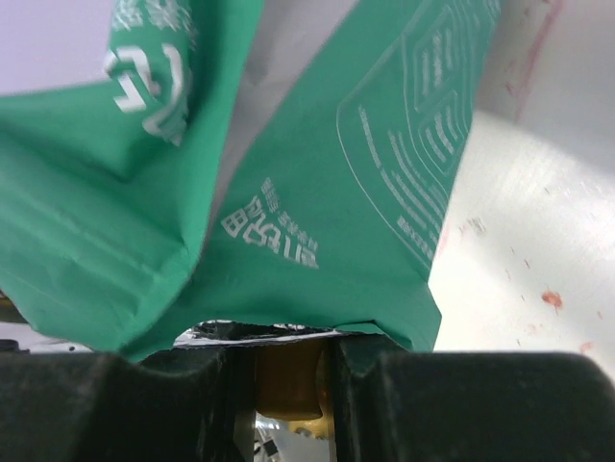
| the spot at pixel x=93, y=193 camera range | 7.5 cm |
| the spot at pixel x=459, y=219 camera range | 30.6 cm |
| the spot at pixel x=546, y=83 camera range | 23.2 cm |
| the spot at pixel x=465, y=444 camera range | 2.9 cm |
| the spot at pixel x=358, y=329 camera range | 8.9 cm |
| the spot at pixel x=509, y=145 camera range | 26.0 cm |
